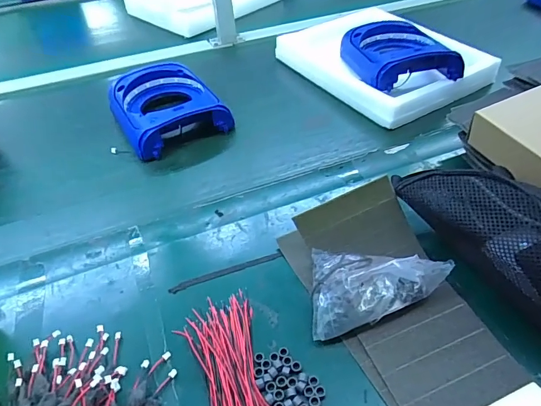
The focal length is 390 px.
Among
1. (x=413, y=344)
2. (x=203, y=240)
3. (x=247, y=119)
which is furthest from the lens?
(x=247, y=119)

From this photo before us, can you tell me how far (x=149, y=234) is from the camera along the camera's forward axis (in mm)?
524

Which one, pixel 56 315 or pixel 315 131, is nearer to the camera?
pixel 56 315

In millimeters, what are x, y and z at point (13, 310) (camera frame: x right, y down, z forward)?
(-293, 123, 459)

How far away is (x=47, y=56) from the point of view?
4.078 ft

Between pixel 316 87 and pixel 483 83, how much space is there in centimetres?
30.8

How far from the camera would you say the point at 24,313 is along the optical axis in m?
0.45

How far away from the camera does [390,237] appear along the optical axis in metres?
0.46

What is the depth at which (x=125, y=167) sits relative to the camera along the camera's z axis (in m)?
0.64

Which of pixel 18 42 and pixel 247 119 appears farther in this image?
pixel 18 42

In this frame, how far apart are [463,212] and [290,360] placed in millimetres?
237

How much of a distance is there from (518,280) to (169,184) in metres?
0.47

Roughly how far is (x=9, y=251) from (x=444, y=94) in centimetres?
69.6

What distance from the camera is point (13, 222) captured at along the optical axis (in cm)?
57.0

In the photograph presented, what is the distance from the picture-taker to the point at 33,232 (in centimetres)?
54.8

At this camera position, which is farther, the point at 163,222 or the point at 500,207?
the point at 163,222

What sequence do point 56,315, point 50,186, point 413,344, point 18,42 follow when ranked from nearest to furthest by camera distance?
point 413,344 < point 56,315 < point 50,186 < point 18,42

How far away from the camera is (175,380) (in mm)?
385

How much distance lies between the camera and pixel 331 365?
380mm

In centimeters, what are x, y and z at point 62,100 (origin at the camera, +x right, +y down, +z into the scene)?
(-39.8, -19.6, 76.9)

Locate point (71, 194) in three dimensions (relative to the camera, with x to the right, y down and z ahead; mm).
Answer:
(-303, -13, 610)

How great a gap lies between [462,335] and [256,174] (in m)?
0.35

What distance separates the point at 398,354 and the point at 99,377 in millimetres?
284
